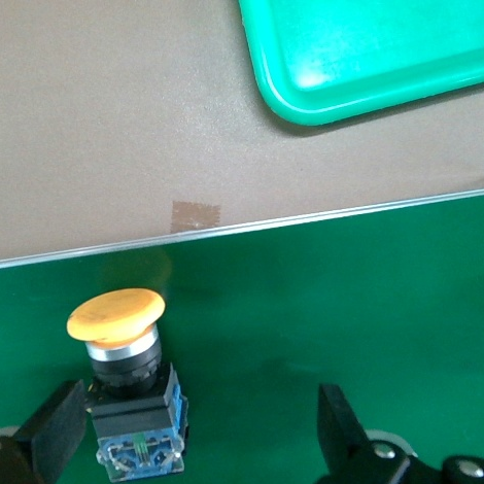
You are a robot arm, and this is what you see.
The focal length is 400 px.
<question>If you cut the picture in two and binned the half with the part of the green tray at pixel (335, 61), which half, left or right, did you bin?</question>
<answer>Right.</answer>
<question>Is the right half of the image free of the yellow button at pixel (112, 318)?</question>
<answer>Yes.</answer>
